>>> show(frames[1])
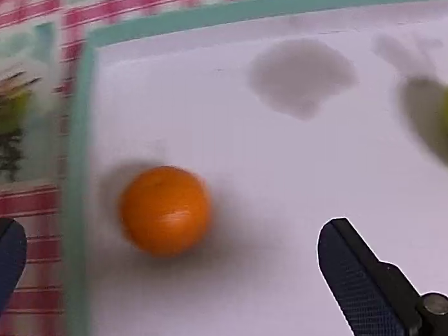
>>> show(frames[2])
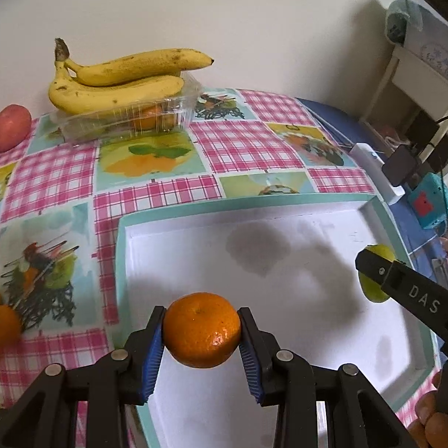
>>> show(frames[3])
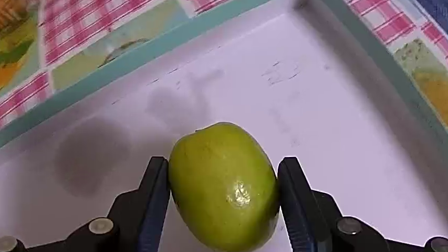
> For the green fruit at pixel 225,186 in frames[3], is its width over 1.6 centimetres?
yes
